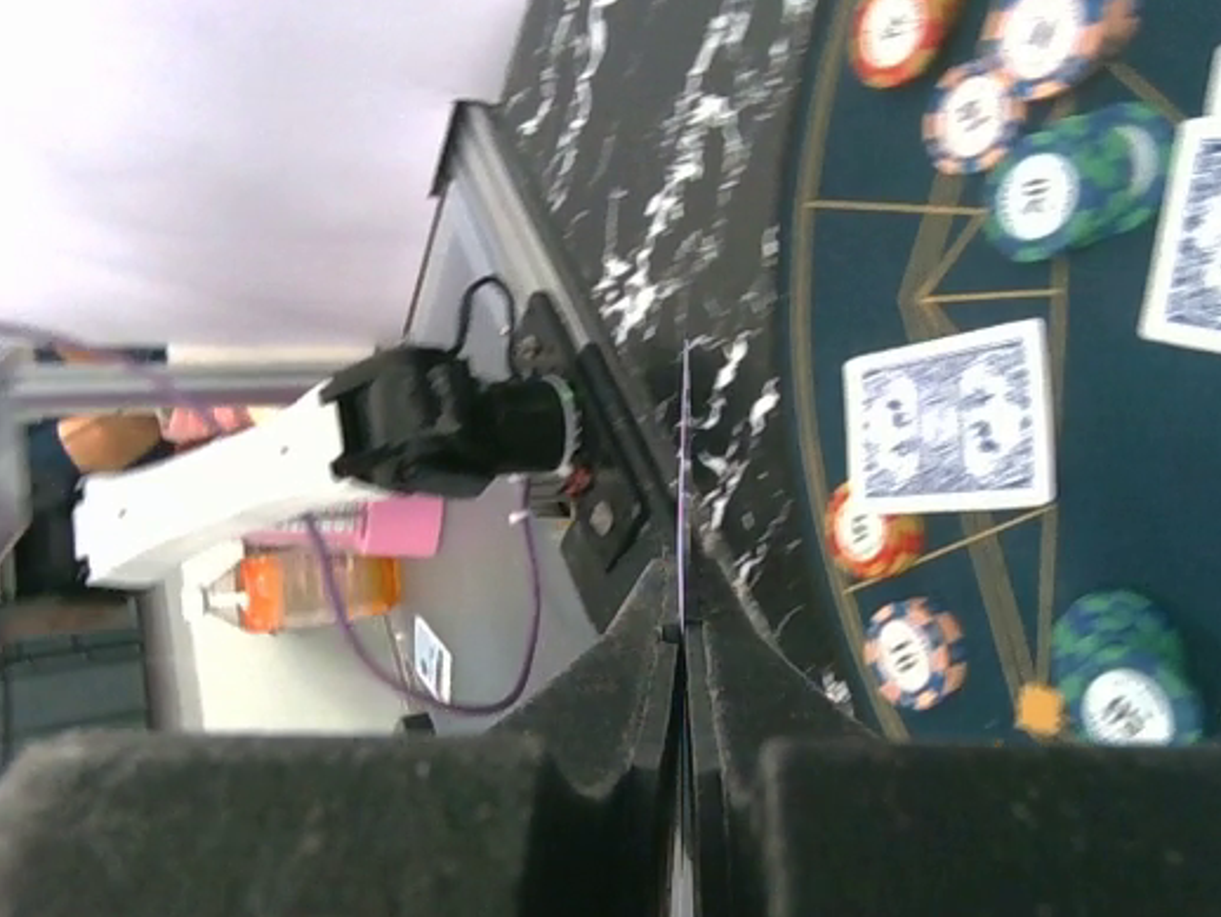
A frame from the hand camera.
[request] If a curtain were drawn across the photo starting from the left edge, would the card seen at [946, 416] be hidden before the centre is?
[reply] no
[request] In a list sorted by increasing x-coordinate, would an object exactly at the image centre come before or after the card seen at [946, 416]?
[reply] before
